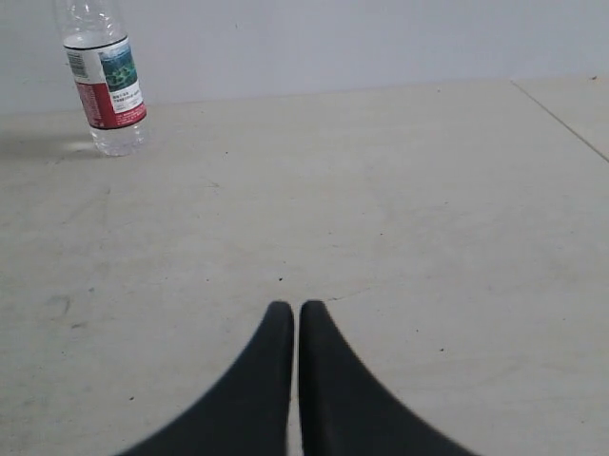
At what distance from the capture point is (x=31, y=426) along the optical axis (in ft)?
0.945

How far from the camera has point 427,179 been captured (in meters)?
0.494

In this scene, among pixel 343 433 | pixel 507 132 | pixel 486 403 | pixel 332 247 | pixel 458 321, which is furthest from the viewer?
pixel 507 132

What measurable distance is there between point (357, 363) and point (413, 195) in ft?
1.317

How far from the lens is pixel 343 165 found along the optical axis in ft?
1.712

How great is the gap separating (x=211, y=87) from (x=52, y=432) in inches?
19.12

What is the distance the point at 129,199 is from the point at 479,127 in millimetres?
417

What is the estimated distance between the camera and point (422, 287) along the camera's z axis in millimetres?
369

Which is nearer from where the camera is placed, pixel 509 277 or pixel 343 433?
pixel 343 433

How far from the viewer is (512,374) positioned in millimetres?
304

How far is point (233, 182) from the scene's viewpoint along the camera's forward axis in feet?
1.647

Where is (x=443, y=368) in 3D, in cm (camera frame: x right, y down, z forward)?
(9.2, 10.5, 31.0)

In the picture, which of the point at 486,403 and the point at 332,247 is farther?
the point at 332,247

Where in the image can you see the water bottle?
(106, 80)

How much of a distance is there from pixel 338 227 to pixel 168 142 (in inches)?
10.56

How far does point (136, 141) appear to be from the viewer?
0.558m

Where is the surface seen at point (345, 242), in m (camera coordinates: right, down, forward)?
(0.038, 0.031, 0.415)

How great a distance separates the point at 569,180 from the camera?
48.2 cm
